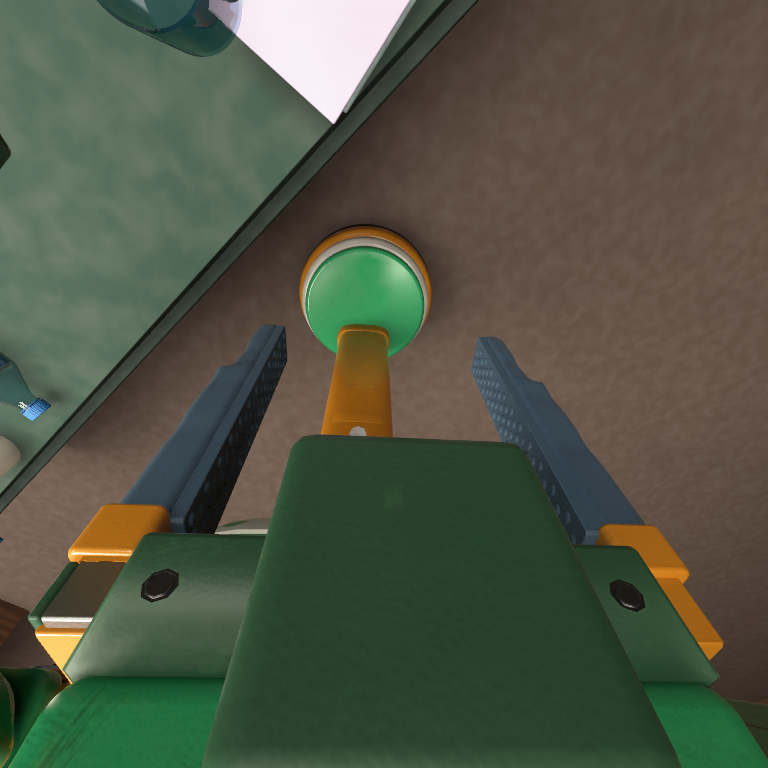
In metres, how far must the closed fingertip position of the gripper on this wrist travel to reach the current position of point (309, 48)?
0.383

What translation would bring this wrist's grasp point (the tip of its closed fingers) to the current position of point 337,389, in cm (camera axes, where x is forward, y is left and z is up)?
(69.0, 10.2, -2.7)

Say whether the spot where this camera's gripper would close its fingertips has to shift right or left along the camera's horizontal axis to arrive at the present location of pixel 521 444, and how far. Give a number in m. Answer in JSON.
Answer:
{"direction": "right", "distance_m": 0.041}

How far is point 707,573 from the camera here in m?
2.187

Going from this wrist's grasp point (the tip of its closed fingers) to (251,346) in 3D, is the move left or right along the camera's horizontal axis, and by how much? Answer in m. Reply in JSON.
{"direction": "left", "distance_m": 0.048}

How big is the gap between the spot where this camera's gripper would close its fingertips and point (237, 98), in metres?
0.427

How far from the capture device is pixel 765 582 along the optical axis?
2.243 metres

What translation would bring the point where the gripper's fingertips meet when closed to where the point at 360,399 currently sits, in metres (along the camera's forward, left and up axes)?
(0.654, 0.049, -0.048)

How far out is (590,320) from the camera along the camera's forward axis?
54.54 inches

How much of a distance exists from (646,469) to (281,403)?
1.650 meters

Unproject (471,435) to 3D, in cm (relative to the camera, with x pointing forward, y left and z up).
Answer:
(164.5, -37.2, -21.9)

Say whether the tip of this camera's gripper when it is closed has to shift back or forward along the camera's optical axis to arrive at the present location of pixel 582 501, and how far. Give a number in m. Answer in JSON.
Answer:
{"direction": "back", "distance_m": 0.081}

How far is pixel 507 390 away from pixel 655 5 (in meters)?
1.403

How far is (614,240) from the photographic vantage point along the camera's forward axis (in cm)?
124.5

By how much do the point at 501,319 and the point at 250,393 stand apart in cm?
136.1

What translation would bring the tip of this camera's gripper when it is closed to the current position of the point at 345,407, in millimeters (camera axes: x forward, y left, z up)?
(625, 78, -63)

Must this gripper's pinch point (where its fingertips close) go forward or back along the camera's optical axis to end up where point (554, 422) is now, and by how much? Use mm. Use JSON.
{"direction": "back", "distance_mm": 56}

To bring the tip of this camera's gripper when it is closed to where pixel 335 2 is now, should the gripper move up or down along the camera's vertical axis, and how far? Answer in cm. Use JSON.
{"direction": "up", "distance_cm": 34.1}

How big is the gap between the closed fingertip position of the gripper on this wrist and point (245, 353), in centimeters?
5.7

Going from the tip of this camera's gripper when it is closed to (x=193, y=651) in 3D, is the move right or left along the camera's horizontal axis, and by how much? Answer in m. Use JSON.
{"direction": "left", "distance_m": 0.022}
